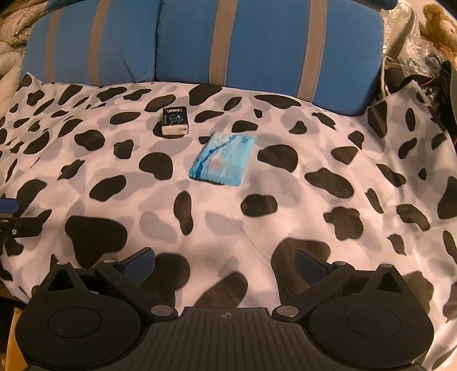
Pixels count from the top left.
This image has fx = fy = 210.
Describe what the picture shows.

A black two-fingered gripper reaches over a white sheet with black and grey spots, where a light blue packet and a small dark item lie in front of a blue padded backrest.

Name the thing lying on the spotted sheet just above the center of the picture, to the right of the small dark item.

a light blue packet

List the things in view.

spotted sheet, light blue packet, small dark item, blue padded backrest, black gripper

For a two-finger grasp, how wide is the packet near 223,159?

3.1 inches

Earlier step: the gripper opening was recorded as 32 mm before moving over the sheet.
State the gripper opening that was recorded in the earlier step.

The recorded gripper opening was 32 mm.

